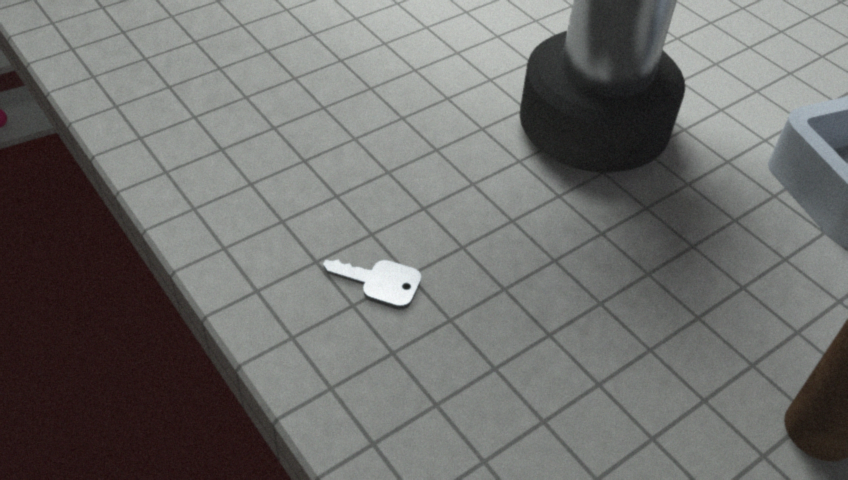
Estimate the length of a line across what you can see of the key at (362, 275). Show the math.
Actual size ≈ 3.9 cm
Edges: (323, 264), (415, 291)
Size in the image = √((415 - 323)² + (291 - 264)²) = 96 px
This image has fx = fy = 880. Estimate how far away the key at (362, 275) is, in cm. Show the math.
Distance = focal length · actual size / size in the image = 880 · 3.9 / 96 = 35.8 cm
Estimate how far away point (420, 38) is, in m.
0.466
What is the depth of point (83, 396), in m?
1.325
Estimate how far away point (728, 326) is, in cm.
34.5
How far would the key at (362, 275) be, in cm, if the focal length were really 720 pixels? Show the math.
Distance = focal length · actual size / size in the image = 720 · 3.9 / 96 = 29.2 cm
